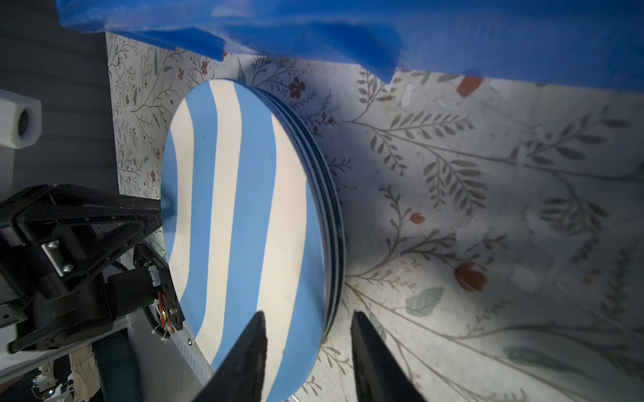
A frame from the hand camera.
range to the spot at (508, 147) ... 0.090 meters.
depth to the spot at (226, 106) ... 0.139 meters.
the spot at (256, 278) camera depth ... 0.139 meters.
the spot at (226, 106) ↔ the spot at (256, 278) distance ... 0.101 meters.
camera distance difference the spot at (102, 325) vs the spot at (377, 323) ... 0.176 meters.
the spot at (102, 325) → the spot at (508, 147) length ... 0.466 meters.
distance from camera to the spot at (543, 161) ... 0.084 meters.
